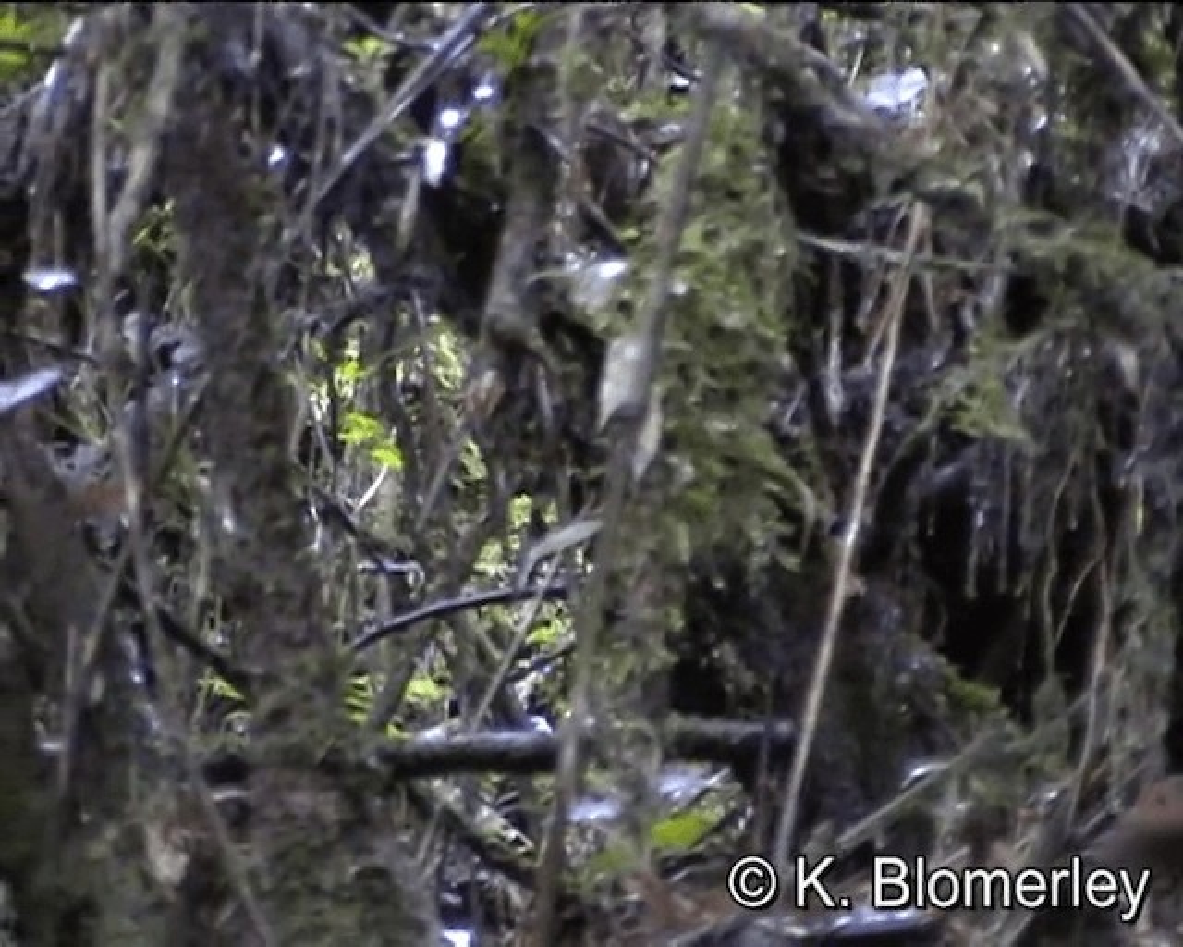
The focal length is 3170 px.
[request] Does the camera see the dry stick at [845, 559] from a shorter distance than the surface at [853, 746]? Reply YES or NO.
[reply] YES.
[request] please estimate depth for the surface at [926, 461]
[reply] 319 cm.
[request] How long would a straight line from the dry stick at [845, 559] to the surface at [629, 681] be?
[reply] 24 cm.
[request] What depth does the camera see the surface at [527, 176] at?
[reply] 289 cm.
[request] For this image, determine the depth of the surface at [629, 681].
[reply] 282 cm.
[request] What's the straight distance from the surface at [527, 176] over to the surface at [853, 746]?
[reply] 70 cm.
